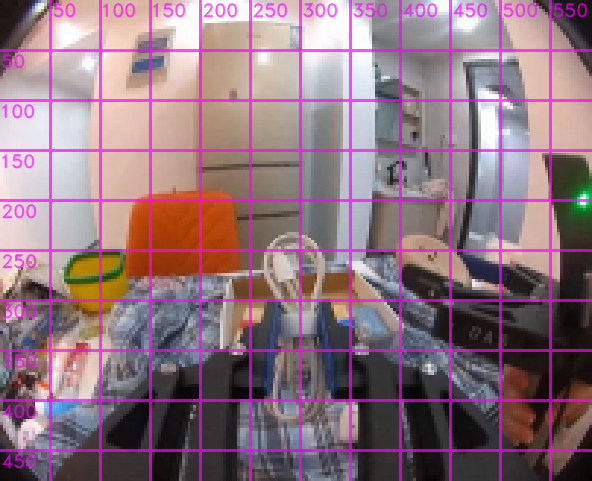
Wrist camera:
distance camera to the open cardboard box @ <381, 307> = 32.8 cm
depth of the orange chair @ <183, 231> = 55.8 cm
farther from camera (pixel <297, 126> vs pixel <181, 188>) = pixel <181, 188>
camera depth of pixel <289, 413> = 19.6 cm
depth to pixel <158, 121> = 114.8 cm
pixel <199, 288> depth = 41.6 cm
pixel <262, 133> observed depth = 95.7 cm
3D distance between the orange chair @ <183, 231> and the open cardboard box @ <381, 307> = 50.9 cm
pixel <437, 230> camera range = 161.6 cm
